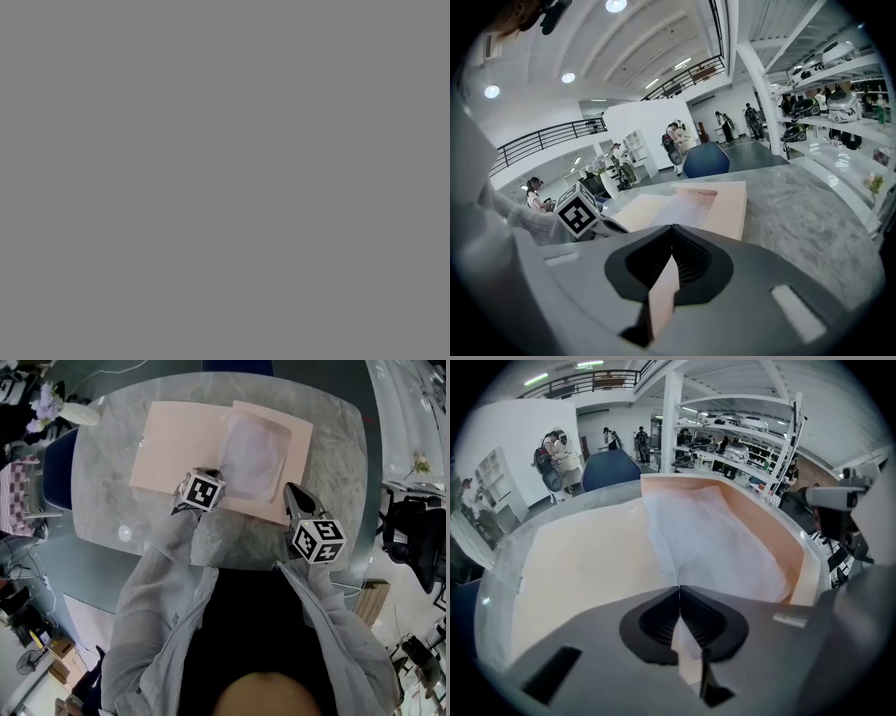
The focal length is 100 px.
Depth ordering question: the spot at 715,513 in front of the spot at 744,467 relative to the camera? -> Yep.
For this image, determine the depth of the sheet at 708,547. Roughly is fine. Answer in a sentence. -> I'd estimate 16 centimetres.
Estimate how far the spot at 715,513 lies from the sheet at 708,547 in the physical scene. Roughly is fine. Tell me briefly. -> Estimated: 8 centimetres.
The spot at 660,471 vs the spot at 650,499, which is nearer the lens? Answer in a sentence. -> The spot at 650,499 is in front.
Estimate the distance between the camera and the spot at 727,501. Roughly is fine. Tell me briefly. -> About 21 centimetres.
